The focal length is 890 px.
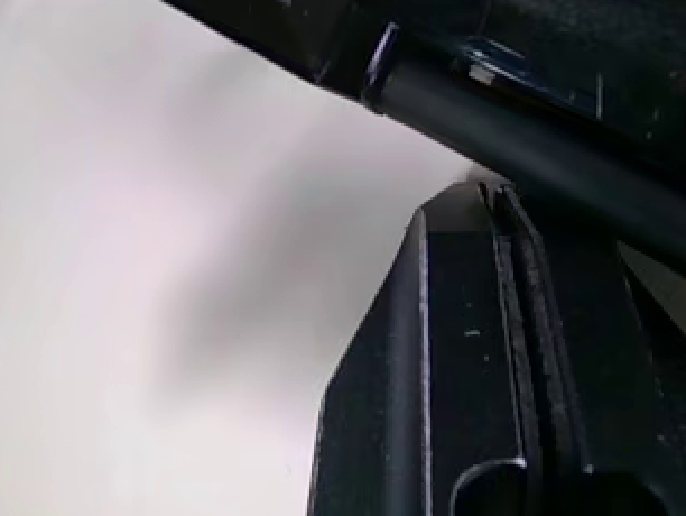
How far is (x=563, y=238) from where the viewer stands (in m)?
0.07

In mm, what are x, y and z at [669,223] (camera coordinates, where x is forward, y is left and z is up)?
(69, -26, 3)

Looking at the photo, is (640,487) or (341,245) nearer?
(640,487)

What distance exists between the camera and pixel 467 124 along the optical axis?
0.07 meters

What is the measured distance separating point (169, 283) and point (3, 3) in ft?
0.22

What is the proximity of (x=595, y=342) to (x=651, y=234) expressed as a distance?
0.036 feet

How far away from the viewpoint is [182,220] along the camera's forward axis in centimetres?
12.2

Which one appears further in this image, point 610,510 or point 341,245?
point 341,245

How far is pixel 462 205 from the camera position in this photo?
8.1 cm

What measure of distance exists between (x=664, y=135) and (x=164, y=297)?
0.251 ft

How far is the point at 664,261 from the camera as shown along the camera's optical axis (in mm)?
71

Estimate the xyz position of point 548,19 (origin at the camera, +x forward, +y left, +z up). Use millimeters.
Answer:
(66, -16, 18)

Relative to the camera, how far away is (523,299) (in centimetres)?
7.2

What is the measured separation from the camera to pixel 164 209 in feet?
0.41

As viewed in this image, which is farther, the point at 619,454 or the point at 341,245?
the point at 341,245

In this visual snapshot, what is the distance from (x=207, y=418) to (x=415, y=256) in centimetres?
5.2

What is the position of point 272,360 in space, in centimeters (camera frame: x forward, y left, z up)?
(11.3, 0.9, -1.2)

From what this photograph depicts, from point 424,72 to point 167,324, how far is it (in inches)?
2.35

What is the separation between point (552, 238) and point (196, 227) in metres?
0.06

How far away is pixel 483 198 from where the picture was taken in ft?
0.28

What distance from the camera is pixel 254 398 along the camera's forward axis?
0.371ft
